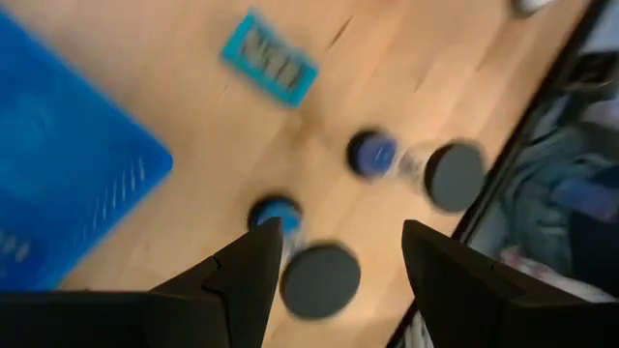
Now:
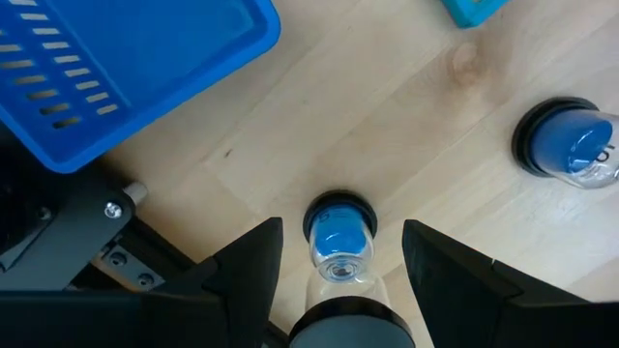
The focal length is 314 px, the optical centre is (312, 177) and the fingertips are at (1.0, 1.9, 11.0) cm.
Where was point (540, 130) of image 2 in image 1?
[358, 151]
